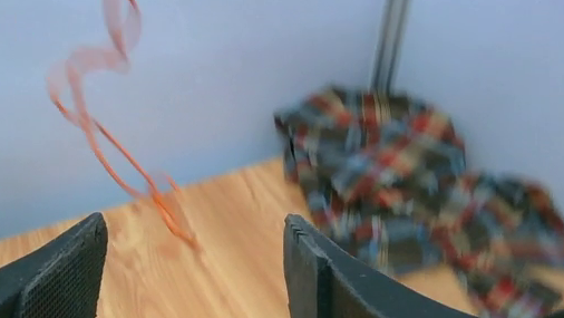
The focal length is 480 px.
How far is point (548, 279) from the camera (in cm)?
58.0
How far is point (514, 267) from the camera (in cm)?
58.6
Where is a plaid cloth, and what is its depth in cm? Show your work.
Location: (415, 213)
Edges: (295, 106), (556, 303)
Size in the image = √((556 − 295)² + (303 − 106)²) = 327 px
Real size ≈ 44.5 cm
Distance = focal length × real size ÷ size in the image = 480 × 44.5 ÷ 327 = 65.3 cm
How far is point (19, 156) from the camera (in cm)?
66.4
